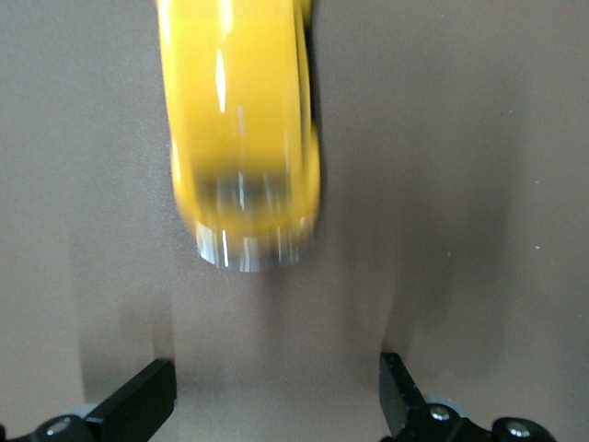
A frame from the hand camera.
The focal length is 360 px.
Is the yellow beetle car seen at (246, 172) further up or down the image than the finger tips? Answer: Up.
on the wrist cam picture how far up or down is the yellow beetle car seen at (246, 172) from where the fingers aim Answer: Up by 8.3cm.
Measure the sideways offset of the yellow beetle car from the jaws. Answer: Left by 0.5cm.
